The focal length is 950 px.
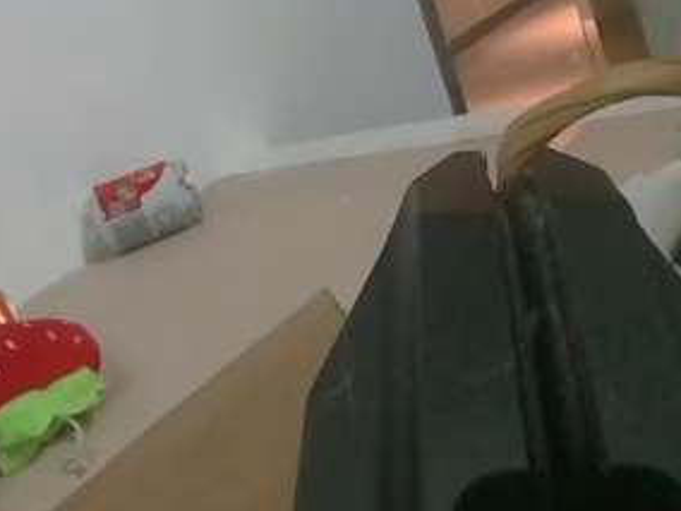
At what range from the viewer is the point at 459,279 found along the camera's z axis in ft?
0.226

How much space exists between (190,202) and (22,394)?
0.339 meters

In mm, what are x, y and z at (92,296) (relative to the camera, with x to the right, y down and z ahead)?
(-197, 30, 781)

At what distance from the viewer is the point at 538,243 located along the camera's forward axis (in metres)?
0.073

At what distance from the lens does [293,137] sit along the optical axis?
3.608 feet

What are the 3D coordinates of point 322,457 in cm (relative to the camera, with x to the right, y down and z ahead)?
(-0.1, 1.2, 6.2)

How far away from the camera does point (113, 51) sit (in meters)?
0.899

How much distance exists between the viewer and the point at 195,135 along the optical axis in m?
0.977

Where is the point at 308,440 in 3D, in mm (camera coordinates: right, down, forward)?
(-2, 12, 64)

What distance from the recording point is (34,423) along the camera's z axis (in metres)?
0.531

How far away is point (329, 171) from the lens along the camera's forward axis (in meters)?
0.898

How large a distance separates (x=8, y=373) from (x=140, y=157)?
1.323 feet

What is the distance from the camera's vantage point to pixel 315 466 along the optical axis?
2.43 inches

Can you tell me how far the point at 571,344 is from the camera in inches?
2.53
